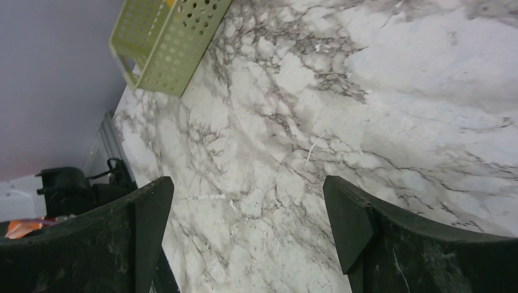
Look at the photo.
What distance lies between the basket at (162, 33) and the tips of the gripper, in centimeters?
Estimated at 33.1 cm.

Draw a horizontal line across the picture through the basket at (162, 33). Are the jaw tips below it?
Yes.

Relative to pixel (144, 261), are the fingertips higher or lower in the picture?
The fingertips are higher in the picture.

